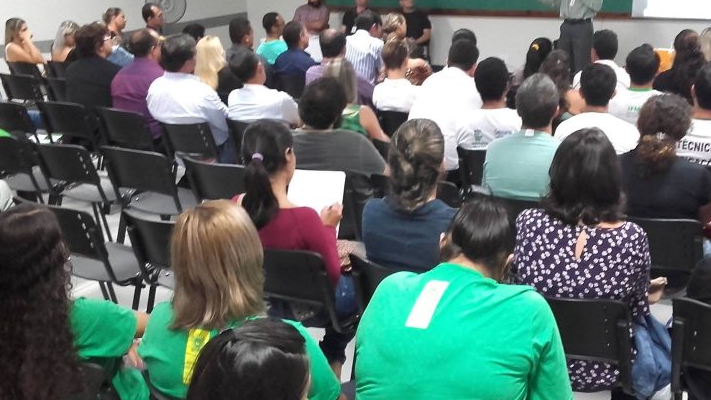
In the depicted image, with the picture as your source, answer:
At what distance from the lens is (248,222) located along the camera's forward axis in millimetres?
2134

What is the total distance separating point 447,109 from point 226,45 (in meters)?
8.13

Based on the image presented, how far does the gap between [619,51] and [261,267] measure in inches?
319

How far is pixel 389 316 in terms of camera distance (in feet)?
6.01

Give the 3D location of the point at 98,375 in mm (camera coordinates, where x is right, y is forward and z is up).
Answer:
(-637, 2137, -436)

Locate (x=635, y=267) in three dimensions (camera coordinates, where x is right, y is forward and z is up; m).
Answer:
(0.80, 2.36, -0.19)

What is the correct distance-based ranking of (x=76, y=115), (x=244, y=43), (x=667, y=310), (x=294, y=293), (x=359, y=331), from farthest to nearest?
(x=244, y=43), (x=76, y=115), (x=667, y=310), (x=294, y=293), (x=359, y=331)

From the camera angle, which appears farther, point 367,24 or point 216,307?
point 367,24

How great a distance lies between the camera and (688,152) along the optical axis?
3.91 metres

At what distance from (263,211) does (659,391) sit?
140cm

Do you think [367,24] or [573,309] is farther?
[367,24]

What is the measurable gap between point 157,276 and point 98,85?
2974 millimetres

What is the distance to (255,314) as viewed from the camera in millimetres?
2081

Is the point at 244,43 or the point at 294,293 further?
the point at 244,43

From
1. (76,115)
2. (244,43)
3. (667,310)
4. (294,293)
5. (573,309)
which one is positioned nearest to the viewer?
(573,309)

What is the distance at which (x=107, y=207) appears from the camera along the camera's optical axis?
182 inches

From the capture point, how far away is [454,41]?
546 centimetres

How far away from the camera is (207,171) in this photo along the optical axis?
13.3 feet

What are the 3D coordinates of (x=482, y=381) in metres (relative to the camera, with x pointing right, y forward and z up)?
(0.26, 1.72, -0.37)

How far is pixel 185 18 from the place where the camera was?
11172 mm

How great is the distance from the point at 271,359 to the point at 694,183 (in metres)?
2.34

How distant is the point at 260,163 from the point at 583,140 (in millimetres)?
1103

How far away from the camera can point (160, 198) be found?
4409mm
